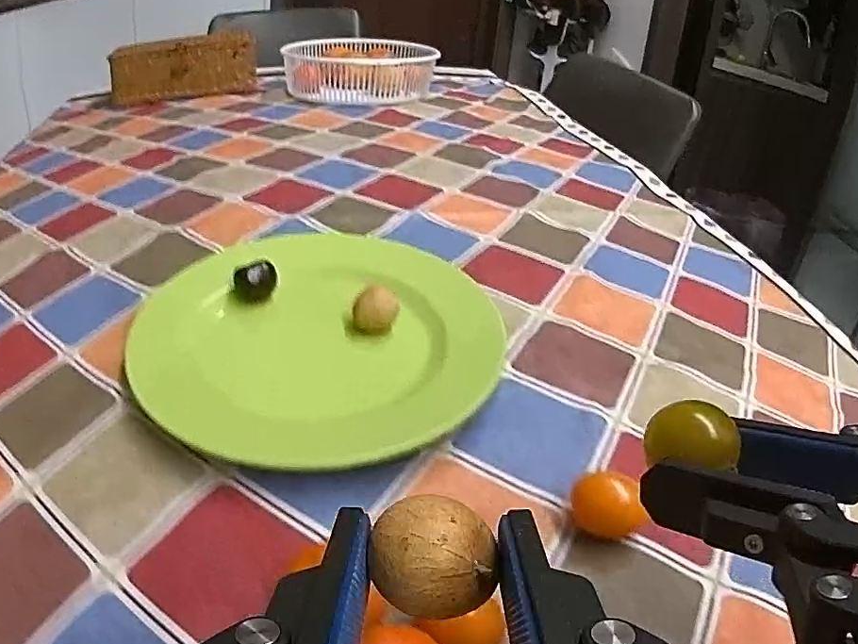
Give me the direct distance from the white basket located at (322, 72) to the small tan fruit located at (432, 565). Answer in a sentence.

The straight-line distance between the white basket located at (322, 72) and the small tan fruit located at (432, 565) is 86.5 cm.

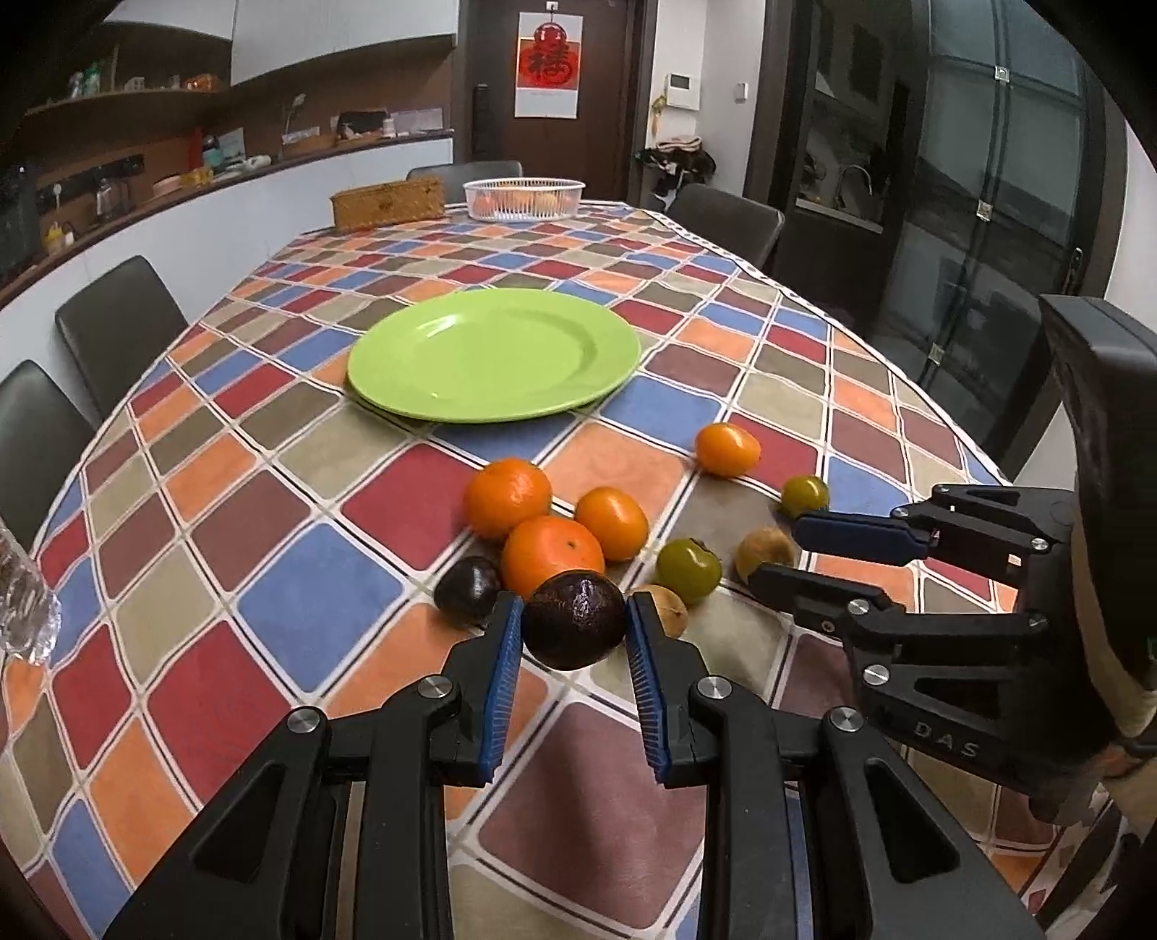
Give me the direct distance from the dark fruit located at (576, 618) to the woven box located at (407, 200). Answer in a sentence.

The straight-line distance between the dark fruit located at (576, 618) and the woven box located at (407, 200) is 99.2 cm.

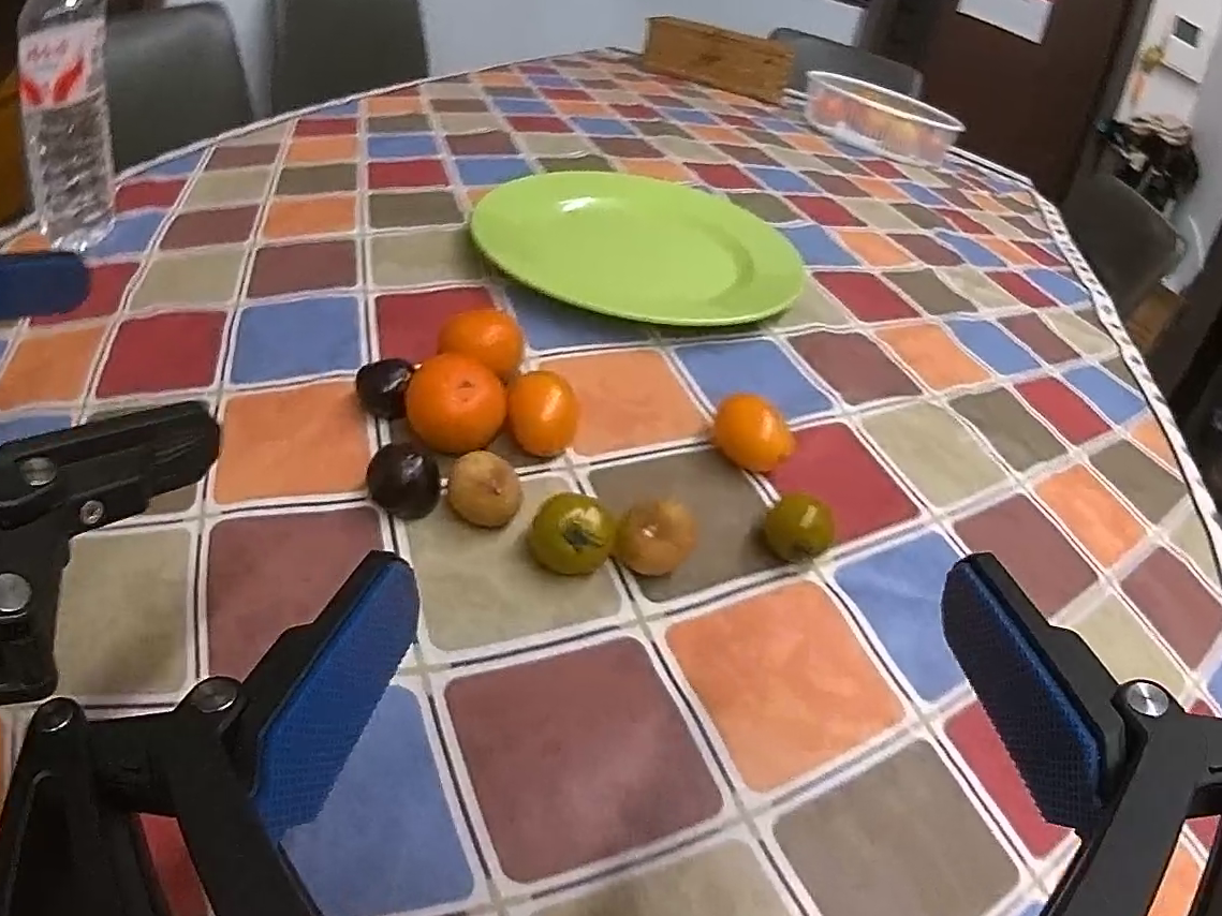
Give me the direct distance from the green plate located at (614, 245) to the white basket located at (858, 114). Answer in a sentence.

The straight-line distance between the green plate located at (614, 245) and the white basket located at (858, 114) is 60.6 cm.

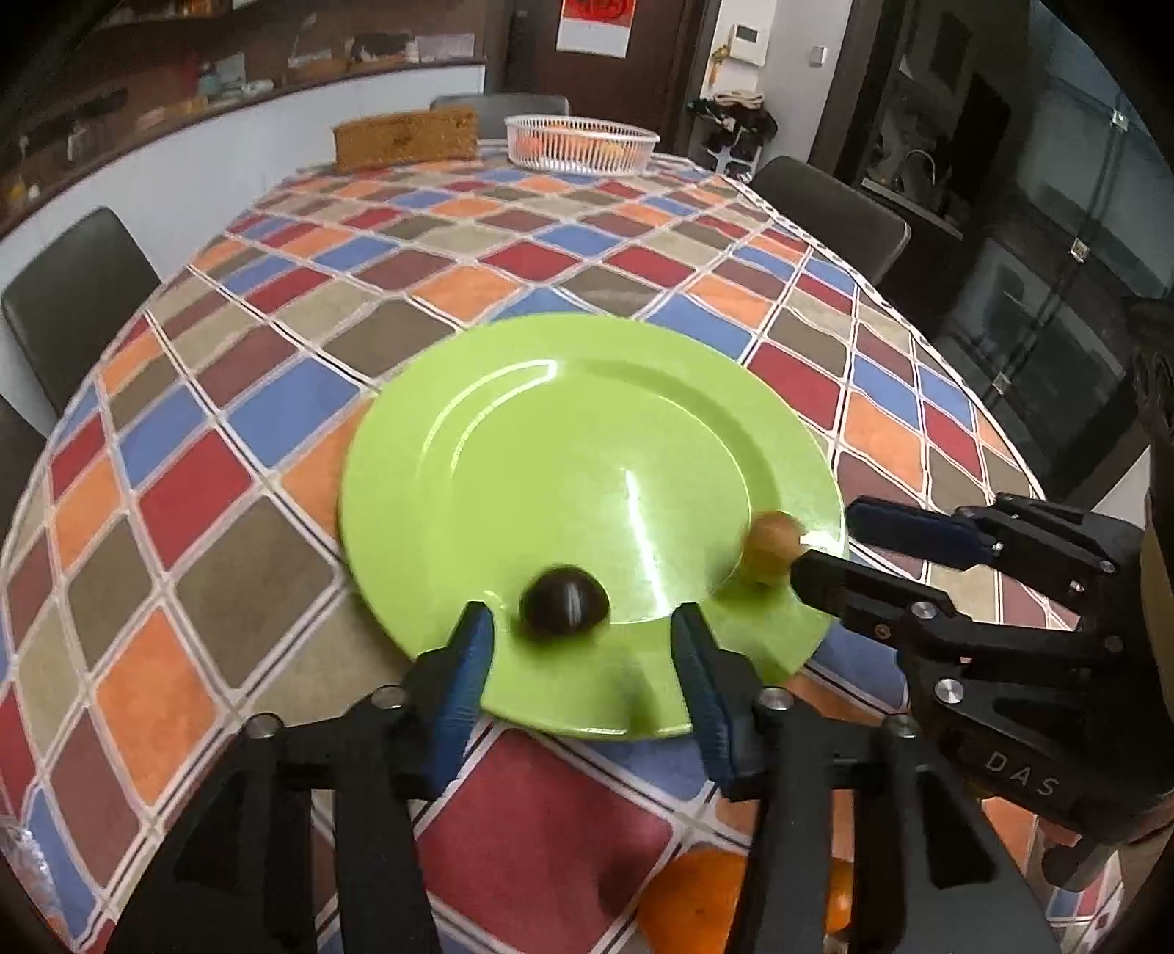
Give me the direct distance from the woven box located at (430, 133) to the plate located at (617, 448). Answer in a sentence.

The straight-line distance between the woven box located at (430, 133) and the plate located at (617, 448) is 72.5 cm.

